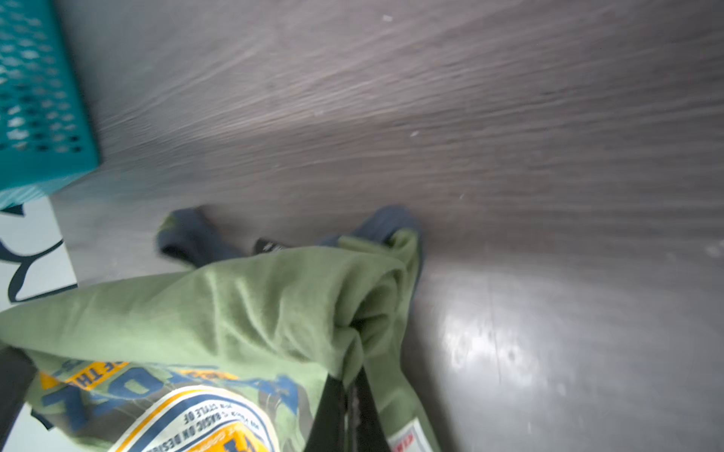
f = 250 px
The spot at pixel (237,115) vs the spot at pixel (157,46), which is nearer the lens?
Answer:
The spot at pixel (237,115).
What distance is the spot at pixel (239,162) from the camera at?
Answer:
17 cm.
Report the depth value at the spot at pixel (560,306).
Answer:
10 cm.
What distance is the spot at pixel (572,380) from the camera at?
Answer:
10 cm.
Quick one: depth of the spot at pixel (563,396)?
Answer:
10 cm.
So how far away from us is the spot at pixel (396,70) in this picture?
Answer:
11 cm.
